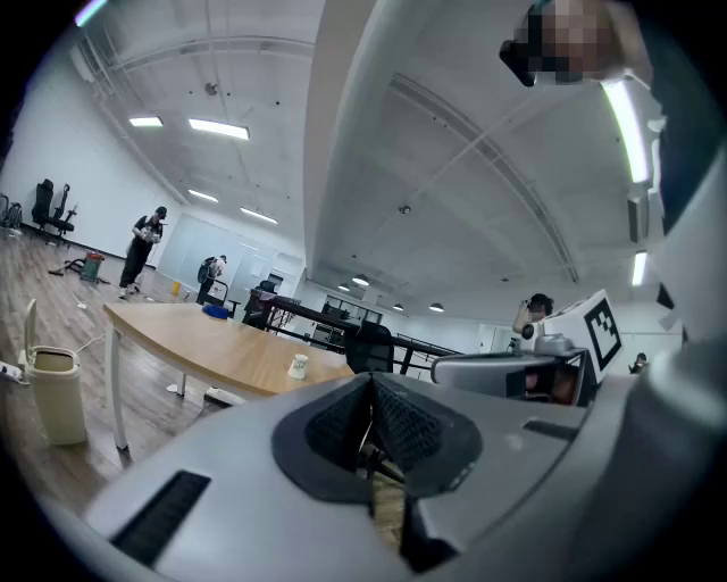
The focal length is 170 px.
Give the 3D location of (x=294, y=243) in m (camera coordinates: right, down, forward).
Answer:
(-2.557, -1.639, 5.736)

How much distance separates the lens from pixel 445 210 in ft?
9.78

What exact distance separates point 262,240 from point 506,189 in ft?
21.81

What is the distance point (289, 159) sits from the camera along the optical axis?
302.6 cm

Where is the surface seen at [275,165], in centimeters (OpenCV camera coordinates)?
(-215.4, -294.5, 325.2)

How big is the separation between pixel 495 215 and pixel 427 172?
148.4 centimetres

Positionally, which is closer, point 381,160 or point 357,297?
point 381,160

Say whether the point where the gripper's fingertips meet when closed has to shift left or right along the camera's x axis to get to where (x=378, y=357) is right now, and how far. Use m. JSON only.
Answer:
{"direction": "right", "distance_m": 0.094}

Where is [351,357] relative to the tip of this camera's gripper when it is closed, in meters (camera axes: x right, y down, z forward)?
(-0.121, 0.457, 1.125)

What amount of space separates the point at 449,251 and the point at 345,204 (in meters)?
2.84

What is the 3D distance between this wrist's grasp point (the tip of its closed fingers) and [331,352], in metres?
1.32

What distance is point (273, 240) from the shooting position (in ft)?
17.92

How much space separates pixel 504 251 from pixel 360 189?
351.0 centimetres

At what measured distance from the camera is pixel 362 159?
2.52 m

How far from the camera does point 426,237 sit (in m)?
3.94

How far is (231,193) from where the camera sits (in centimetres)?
450.3

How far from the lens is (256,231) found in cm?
522.7

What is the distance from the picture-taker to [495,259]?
11.967 ft

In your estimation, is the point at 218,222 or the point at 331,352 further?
the point at 218,222

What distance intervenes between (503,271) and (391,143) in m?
4.14

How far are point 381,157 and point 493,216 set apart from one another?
7.430 feet

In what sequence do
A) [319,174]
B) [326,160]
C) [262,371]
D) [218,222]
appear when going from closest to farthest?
[262,371]
[326,160]
[319,174]
[218,222]

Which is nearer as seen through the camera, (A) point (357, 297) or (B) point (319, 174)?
(B) point (319, 174)

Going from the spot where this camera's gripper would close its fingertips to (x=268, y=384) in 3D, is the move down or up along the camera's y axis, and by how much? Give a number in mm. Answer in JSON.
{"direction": "down", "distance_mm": 280}

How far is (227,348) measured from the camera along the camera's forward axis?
0.61 meters

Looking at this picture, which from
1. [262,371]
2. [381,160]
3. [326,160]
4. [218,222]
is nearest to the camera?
[262,371]

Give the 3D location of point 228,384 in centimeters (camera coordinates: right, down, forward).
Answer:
(-44.4, 30.7, 42.3)
